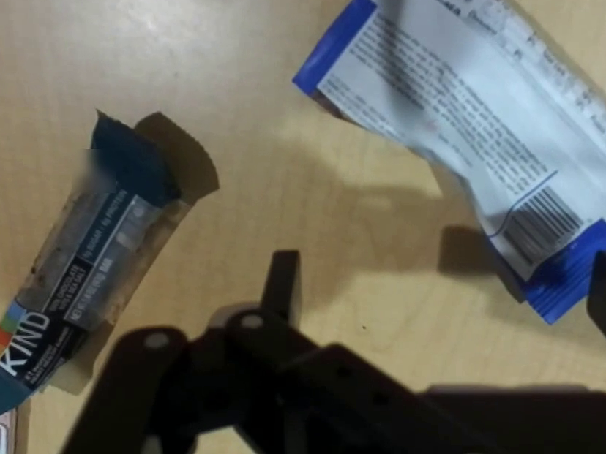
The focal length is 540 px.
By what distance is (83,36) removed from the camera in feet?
0.769

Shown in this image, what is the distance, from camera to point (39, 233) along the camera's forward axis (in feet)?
0.886

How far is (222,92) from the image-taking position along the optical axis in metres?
0.223

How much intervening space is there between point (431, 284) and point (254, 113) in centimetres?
10.2

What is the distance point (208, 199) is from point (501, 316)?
134 millimetres

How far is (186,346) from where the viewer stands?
11.1cm

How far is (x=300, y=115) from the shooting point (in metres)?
0.216

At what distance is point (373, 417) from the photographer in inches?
3.18

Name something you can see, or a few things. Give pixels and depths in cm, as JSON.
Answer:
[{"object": "packet", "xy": [484, 108], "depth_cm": 17.6}]

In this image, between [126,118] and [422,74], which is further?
[126,118]

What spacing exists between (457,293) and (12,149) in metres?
0.212

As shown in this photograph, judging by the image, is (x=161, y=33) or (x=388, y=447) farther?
(x=161, y=33)

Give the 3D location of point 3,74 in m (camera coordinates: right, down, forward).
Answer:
(-0.133, -0.068, 0.251)

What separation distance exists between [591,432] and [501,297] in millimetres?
134

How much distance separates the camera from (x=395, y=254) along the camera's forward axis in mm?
220

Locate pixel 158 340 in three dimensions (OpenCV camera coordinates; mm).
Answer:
(-28, 22, 109)

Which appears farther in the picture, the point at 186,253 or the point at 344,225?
the point at 186,253

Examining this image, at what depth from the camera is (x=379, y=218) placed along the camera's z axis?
0.716ft
